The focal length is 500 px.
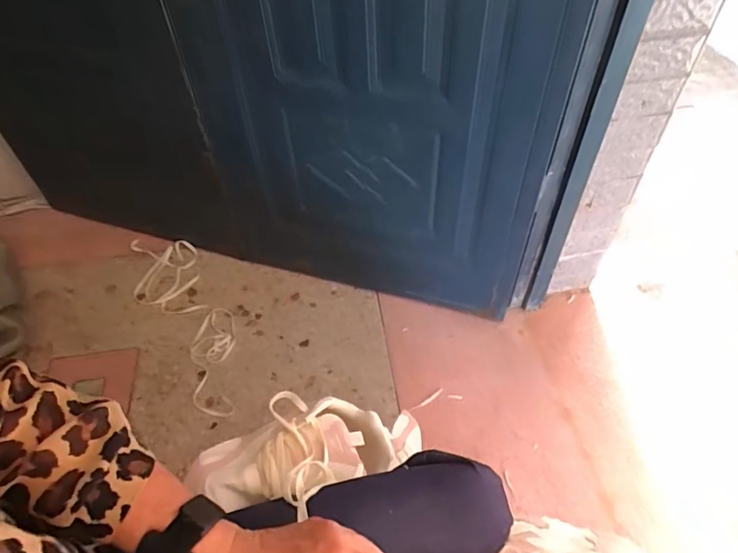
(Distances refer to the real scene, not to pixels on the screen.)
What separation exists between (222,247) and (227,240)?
0.022m

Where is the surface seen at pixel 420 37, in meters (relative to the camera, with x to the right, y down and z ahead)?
(0.076, -0.352, 0.735)

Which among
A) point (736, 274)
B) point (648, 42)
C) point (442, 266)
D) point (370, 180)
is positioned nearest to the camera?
point (648, 42)

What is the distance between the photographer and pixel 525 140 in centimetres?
79.8

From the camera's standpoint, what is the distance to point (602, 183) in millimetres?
920

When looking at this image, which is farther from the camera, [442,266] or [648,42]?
[442,266]

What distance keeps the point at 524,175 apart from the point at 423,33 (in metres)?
0.287

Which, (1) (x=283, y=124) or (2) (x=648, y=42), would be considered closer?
(2) (x=648, y=42)

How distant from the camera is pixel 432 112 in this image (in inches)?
31.34

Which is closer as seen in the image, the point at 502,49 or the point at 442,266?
the point at 502,49

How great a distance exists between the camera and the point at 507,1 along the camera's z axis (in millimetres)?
652

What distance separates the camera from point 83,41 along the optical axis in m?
0.907

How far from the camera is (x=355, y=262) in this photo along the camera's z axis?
1.162 meters

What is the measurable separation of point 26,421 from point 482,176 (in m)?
0.741

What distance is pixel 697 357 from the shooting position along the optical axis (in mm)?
1116

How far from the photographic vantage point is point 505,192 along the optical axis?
88.0 cm

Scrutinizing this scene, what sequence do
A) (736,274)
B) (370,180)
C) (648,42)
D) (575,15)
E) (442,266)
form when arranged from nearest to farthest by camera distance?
(575,15) < (648,42) < (370,180) < (442,266) < (736,274)

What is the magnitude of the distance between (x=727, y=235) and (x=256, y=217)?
1249 millimetres

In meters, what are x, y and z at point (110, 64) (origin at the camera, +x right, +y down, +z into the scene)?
(-0.488, -0.400, 0.944)

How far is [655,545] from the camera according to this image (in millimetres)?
894

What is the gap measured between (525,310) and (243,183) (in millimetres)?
716

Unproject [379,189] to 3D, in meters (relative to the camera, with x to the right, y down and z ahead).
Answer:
(0.020, -0.168, 0.964)

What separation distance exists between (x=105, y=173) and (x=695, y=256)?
1526 millimetres
